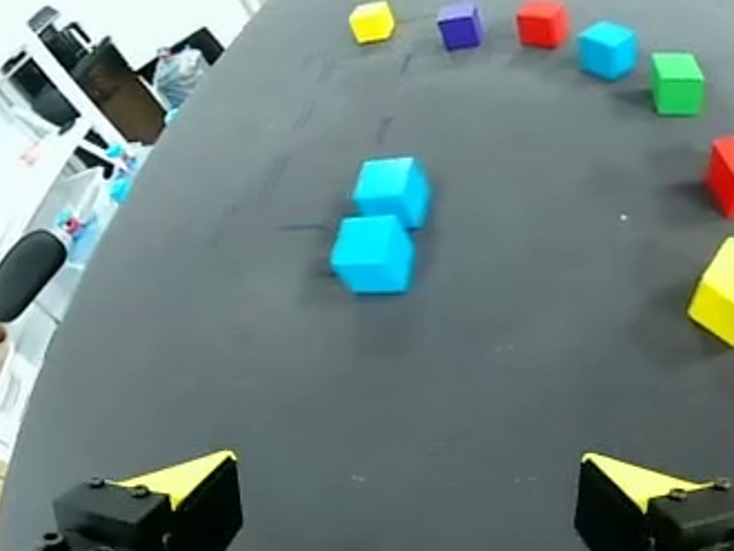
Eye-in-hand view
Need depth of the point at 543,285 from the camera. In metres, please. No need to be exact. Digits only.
0.22
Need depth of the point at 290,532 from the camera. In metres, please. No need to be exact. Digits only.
0.20
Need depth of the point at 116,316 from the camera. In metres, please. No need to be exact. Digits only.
0.34
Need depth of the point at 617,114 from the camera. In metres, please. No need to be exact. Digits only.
0.26
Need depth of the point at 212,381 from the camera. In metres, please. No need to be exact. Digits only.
0.26
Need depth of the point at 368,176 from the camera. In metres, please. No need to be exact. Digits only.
0.26
